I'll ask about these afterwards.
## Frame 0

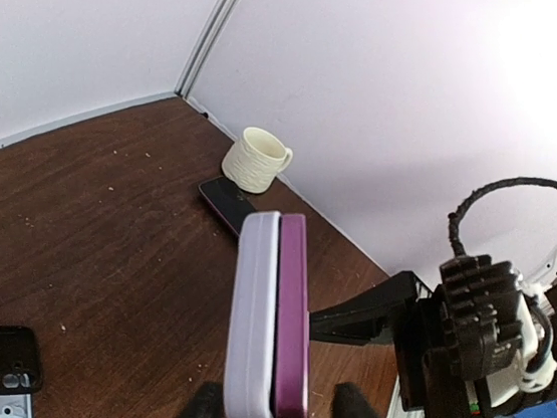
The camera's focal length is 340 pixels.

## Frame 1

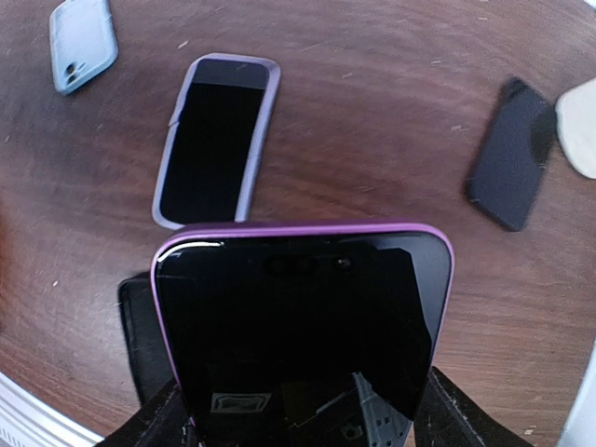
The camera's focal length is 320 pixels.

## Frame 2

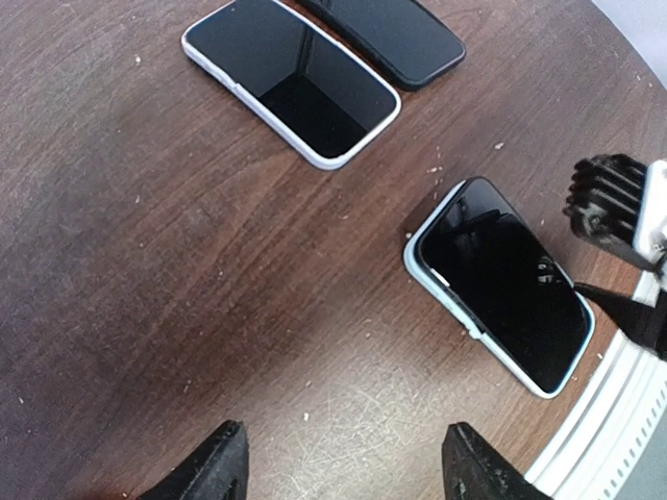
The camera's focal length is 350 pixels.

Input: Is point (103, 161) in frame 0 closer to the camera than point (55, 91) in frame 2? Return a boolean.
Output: False
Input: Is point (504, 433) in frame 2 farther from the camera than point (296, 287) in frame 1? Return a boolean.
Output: True
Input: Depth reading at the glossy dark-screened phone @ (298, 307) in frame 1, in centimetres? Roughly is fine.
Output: About 7 centimetres.
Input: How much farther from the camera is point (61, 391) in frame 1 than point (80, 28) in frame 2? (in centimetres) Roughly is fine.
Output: 4 centimetres.
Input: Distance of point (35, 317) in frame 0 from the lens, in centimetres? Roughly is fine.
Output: About 28 centimetres.
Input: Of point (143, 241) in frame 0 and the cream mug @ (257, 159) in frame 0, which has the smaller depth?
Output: Point (143, 241) in frame 0.
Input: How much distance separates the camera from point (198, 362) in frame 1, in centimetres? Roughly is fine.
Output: About 7 centimetres.
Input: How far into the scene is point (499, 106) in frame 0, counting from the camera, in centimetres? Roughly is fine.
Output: About 51 centimetres.
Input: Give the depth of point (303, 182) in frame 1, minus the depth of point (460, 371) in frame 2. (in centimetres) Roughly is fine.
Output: 5 centimetres.
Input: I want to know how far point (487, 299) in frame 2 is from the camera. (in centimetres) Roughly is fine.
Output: About 20 centimetres.
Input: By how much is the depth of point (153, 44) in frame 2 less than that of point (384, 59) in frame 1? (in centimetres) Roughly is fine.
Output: 5 centimetres.
